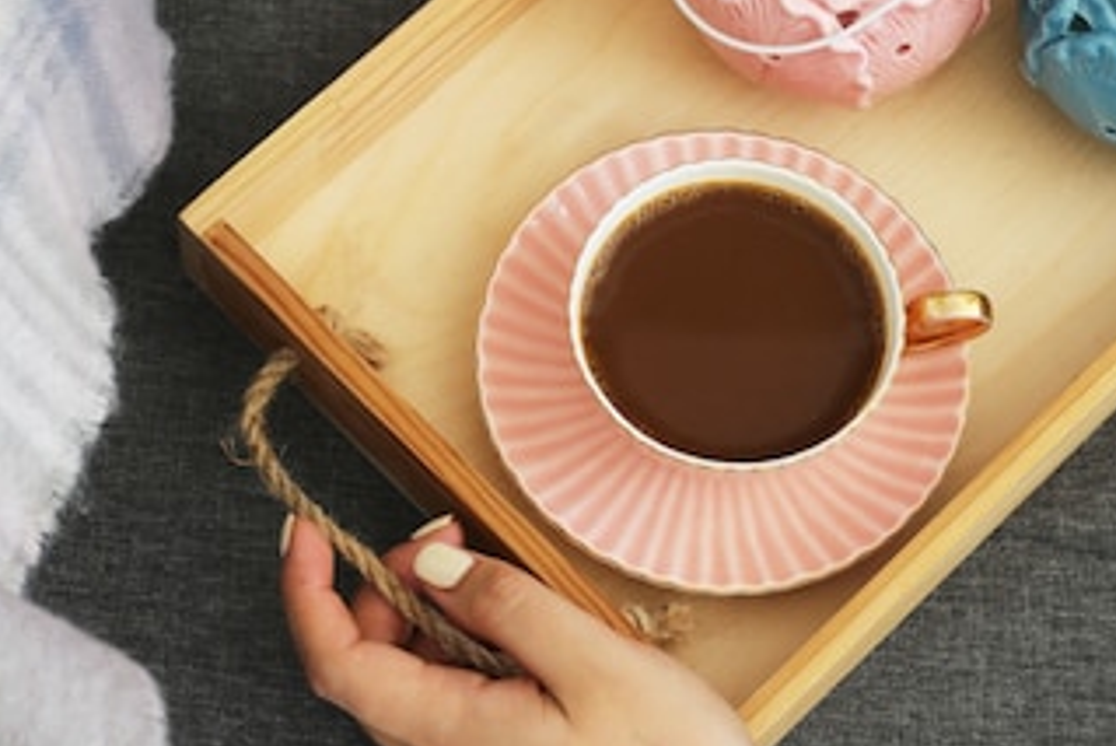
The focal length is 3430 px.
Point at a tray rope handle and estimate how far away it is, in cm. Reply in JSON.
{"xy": [355, 548], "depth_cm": 97.7}
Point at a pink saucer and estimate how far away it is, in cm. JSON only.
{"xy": [662, 488], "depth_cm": 100.0}
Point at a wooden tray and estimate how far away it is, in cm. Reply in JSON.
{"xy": [939, 145], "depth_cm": 106.5}
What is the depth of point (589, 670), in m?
0.945
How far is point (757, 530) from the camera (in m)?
0.996
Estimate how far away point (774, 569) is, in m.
0.991
